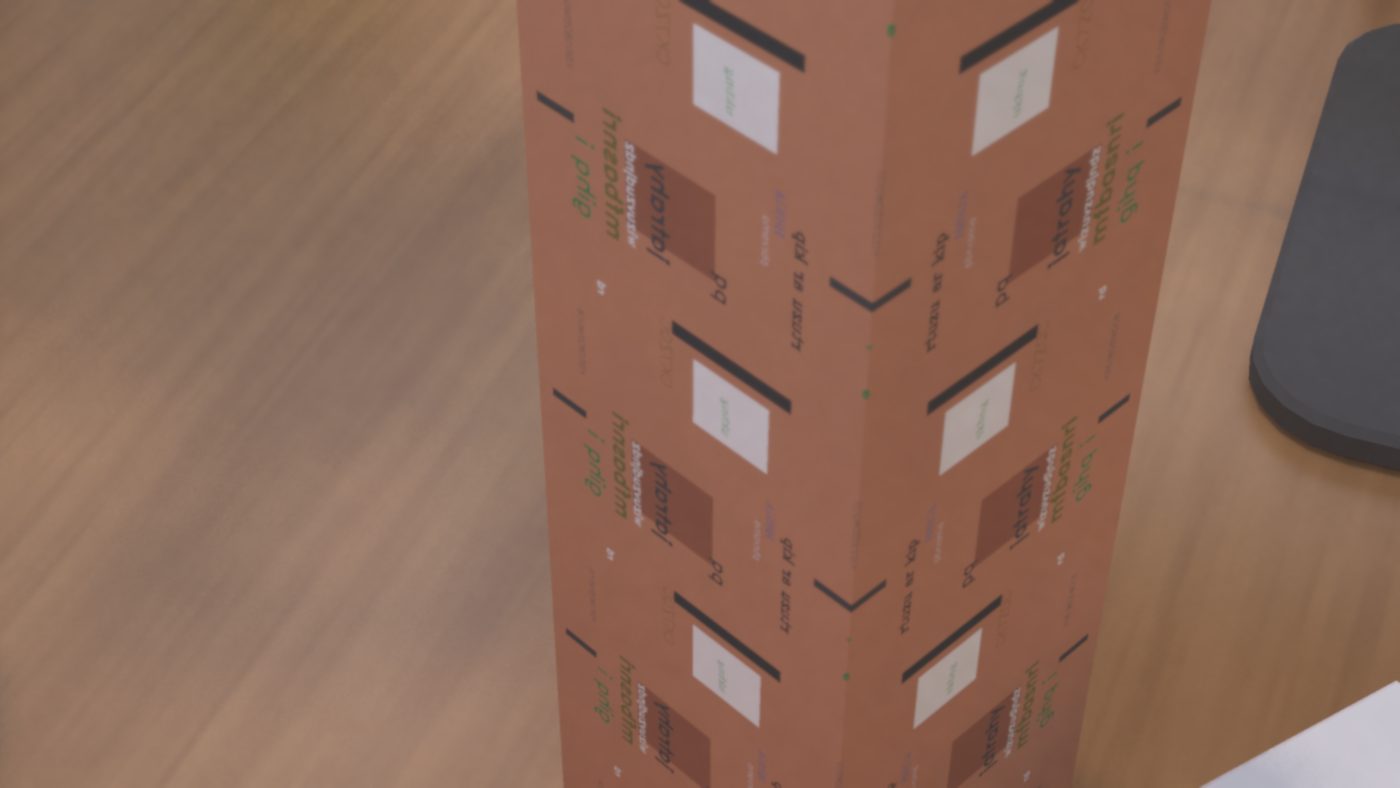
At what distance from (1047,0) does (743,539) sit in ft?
0.328

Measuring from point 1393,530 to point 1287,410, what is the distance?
3.6cm

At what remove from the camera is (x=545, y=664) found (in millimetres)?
472

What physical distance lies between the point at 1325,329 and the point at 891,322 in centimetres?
25.7

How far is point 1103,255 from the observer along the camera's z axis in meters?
0.340

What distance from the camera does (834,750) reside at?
0.363m

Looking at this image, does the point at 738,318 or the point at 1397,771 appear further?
the point at 1397,771

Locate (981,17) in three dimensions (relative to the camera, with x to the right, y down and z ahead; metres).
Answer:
(0.034, -0.046, 0.284)

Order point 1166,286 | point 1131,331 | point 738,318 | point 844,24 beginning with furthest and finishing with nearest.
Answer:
point 1166,286, point 1131,331, point 738,318, point 844,24

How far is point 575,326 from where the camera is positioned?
35.8 cm

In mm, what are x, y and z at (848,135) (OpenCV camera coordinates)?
(18, -32, 286)

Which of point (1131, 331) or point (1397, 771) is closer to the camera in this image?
point (1131, 331)

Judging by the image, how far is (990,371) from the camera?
33.3 cm

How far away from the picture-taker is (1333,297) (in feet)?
1.778

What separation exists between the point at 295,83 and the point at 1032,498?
31.7cm

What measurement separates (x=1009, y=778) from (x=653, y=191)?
0.150m

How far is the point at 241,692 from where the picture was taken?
0.467 metres

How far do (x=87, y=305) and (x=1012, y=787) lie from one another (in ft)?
0.847

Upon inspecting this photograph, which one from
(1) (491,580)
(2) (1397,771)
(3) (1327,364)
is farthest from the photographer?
(3) (1327,364)

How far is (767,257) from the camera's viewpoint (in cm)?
31.2

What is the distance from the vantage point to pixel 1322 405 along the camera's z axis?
0.515m

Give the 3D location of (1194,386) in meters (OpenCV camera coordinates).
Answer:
(0.113, -0.002, 0.534)
